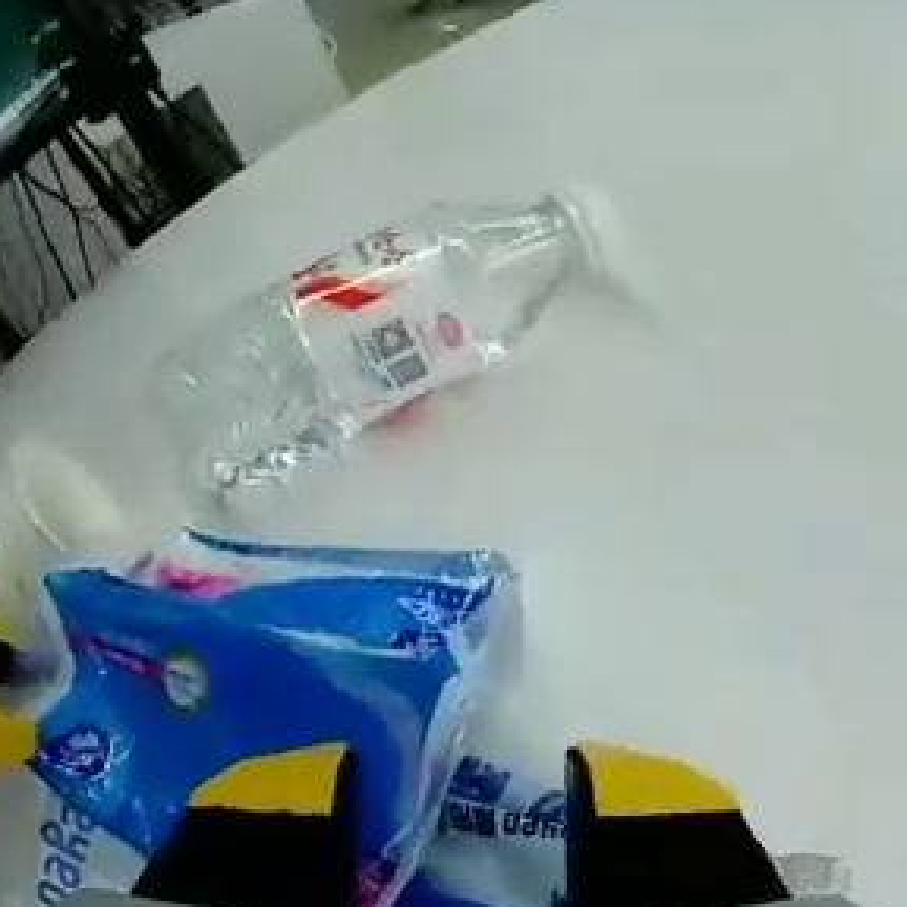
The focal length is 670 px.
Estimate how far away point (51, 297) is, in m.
1.479
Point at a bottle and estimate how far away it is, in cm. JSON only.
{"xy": [429, 297], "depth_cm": 20.0}
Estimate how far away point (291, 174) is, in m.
0.430
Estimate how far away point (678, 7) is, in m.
0.440
